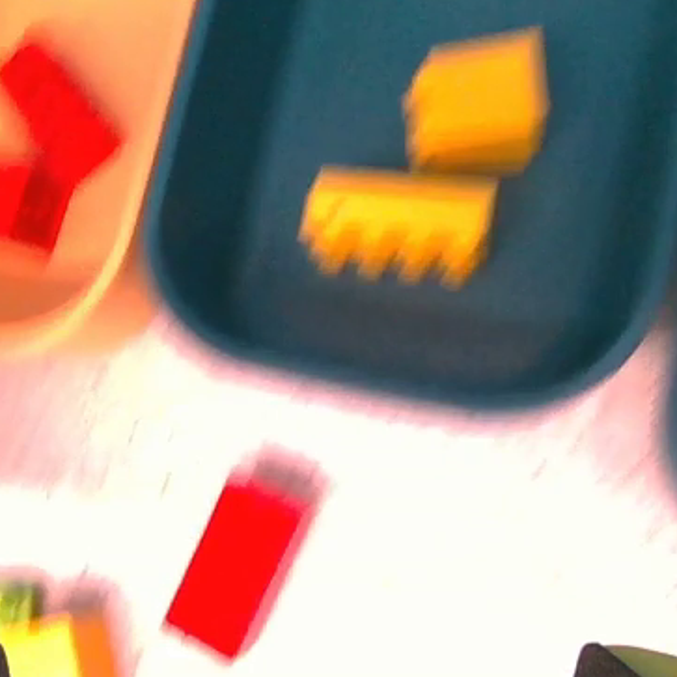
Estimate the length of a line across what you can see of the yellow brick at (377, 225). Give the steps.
Actual span ≈ 6.5 cm
Endpoints: (303, 219), (487, 234)
Span in the image = √((487 − 303)² + (234 − 219)²) = 185 px
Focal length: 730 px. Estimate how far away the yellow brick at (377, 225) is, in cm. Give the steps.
Distance from the camera = focal length × actual span / span in the image = 730 × 6.5 / 185 = 25.6 cm
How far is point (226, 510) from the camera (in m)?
0.272
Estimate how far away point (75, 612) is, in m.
0.307
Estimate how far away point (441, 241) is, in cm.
25.6
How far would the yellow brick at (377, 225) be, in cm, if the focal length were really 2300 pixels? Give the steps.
Distance from the camera = focal length × actual span / span in the image = 2300 × 6.5 / 185 = 80.8 cm
